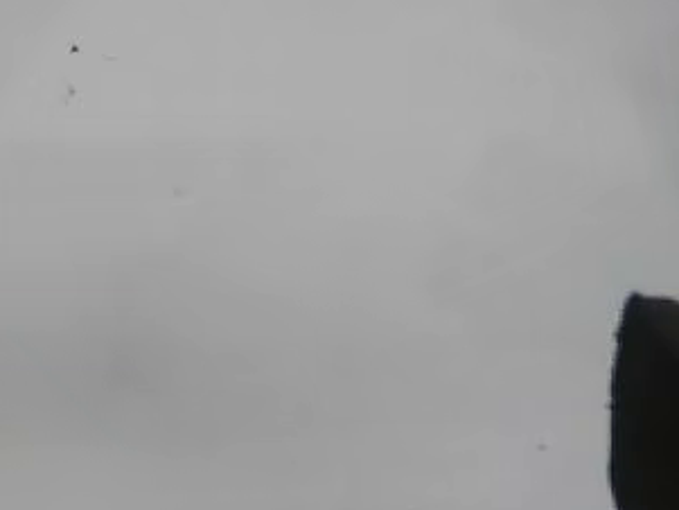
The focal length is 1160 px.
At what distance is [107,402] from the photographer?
359 mm

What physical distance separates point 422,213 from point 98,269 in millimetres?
109

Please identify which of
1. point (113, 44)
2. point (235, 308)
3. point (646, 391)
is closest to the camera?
point (646, 391)

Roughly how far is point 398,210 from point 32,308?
4.84 inches

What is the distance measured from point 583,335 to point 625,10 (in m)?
0.136

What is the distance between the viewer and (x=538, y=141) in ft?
1.337

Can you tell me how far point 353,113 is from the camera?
411 mm

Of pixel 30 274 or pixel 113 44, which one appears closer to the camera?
pixel 30 274

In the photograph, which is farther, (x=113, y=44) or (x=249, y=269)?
(x=113, y=44)

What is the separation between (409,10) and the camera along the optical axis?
0.434 m

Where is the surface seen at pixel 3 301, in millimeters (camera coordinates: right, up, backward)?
(-107, -15, -373)

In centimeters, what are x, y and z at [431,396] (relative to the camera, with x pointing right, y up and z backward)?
(2.8, -4.2, -36.3)

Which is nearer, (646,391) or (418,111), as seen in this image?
(646,391)

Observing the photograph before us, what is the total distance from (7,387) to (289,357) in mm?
86

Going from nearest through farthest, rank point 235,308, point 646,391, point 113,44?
point 646,391, point 235,308, point 113,44

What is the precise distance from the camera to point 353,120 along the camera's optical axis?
409 mm

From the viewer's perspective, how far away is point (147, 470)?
1.148 ft

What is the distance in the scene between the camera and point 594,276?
1.258 feet

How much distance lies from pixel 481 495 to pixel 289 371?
67 mm

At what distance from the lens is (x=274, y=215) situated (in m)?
0.391

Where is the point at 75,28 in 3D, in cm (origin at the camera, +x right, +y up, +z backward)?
(-9.8, 8.4, -42.5)

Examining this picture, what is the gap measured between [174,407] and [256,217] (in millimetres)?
69

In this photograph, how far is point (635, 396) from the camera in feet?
0.387
